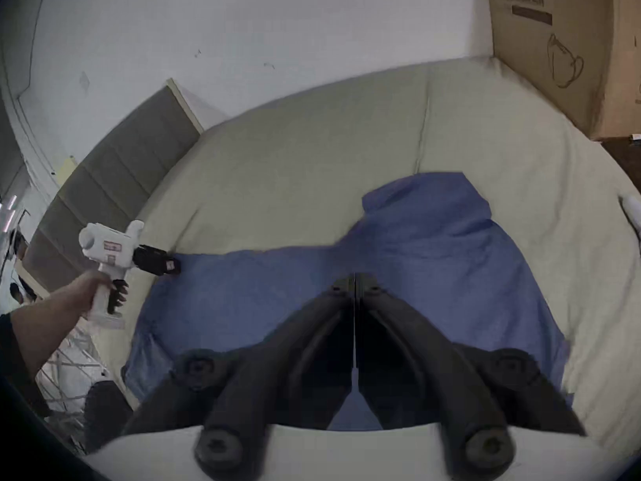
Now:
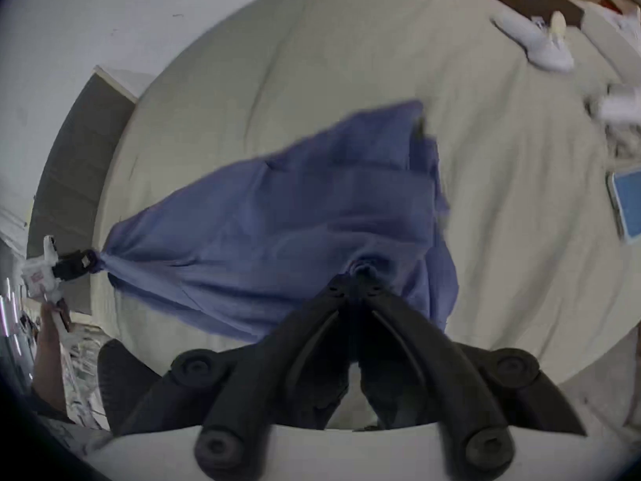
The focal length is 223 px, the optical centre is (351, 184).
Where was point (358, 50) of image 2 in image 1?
[517, 228]
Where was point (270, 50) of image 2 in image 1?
[401, 177]
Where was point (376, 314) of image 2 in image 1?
on the gripper
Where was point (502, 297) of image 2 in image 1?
out of view
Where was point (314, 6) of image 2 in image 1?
[443, 124]
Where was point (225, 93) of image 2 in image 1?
[339, 214]
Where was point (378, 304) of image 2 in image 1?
on the gripper
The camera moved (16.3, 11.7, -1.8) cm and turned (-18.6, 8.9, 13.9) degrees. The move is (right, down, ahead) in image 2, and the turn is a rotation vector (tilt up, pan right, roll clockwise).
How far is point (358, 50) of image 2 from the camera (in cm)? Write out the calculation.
Same point in image 1: (517, 228)
Lens distortion: too large to triangulate
Depth ≈ 27.9 cm
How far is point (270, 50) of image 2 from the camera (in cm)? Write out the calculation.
Same point in image 1: (401, 177)
Lens distortion: too large to triangulate
Depth ≈ 35.9 cm
